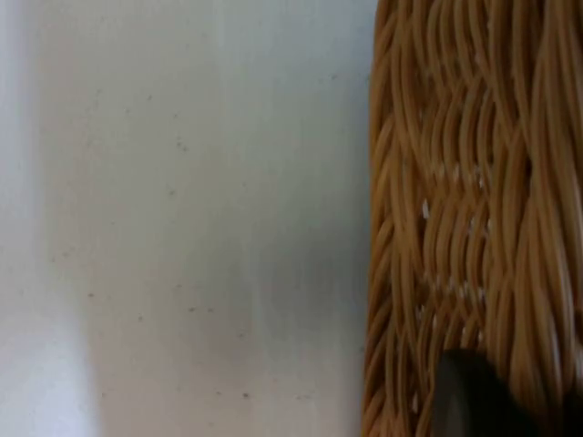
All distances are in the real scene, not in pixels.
| line length the spot at <567, 178> to the spot at <505, 120> | 0.6 inches |
| the woven wall seen at <475, 219> distance to camera | 4.3 inches |
| 3D distance between the spot at <397, 98> and the woven wall seen at <475, 219> | 1.4 inches |
| the spot at <397, 98> z-depth | 5.1 inches |
| the spot at <432, 256> depth (from camera) | 4.7 inches |
| the spot at <168, 208> observed depth | 6.3 inches |
| the spot at <567, 178> distance from lens | 3.5 inches |
| the spot at <505, 120> depth from viewpoint | 3.9 inches |
